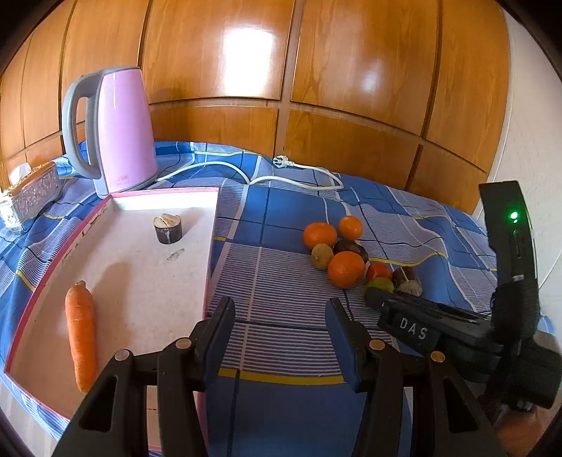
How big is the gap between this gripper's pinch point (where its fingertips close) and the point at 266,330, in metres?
0.053

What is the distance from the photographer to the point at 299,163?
0.523 m

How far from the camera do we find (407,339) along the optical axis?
0.307 feet

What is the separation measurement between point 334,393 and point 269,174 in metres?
0.404

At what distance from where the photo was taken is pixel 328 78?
1.264ft

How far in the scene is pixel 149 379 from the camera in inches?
2.40

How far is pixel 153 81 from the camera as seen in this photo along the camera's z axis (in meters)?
0.360

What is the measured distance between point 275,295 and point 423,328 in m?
0.140

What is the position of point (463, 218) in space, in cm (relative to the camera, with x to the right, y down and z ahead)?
(56.5, -7.9, 47.7)

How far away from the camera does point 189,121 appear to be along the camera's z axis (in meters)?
0.444

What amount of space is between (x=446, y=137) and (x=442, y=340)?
661mm

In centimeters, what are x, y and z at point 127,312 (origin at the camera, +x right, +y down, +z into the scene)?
(-13.5, 6.1, 15.1)

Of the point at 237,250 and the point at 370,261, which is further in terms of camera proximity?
the point at 370,261

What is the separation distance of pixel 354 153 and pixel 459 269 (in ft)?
1.237

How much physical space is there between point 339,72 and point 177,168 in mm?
439

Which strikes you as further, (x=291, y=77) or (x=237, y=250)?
(x=291, y=77)

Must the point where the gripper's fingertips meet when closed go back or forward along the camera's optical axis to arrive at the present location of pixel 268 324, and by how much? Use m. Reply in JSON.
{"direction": "forward", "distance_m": 0.043}

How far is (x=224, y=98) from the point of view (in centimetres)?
41.6

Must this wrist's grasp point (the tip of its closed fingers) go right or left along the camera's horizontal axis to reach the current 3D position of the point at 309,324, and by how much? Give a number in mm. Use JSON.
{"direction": "right", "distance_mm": 27}

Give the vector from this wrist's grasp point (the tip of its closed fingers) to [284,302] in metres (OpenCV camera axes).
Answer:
(0.005, 0.019, 0.066)

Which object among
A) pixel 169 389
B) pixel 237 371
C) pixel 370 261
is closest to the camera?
pixel 169 389

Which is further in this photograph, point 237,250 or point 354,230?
point 354,230

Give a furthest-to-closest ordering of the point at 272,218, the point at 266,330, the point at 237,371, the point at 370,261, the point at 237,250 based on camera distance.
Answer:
the point at 272,218 → the point at 370,261 → the point at 237,250 → the point at 266,330 → the point at 237,371

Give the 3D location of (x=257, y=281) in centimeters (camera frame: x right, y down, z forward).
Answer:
(-2.1, 3.7, 21.3)

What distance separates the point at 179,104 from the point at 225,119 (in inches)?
5.18

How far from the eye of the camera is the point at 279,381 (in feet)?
0.437

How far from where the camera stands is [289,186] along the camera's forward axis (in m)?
0.371
